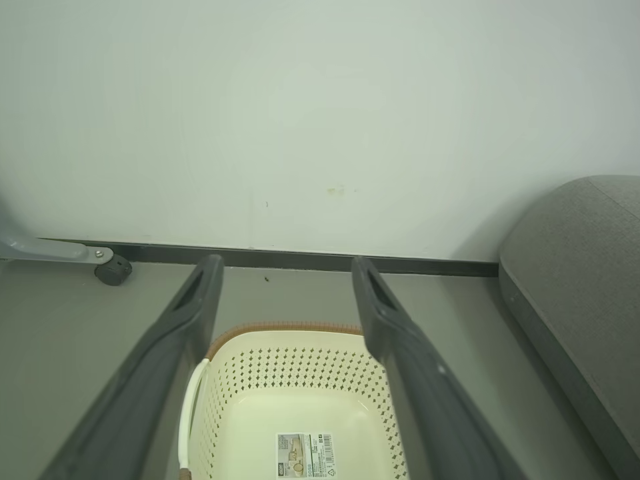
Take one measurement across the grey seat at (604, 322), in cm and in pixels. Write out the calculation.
Actual size ≈ 45.0 cm
Edge pixels: (604, 176), (604, 453)
Size in pixels = 453 - 176 = 277 px
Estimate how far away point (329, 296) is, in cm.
69.5
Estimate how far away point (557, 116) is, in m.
0.531
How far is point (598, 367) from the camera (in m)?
0.473
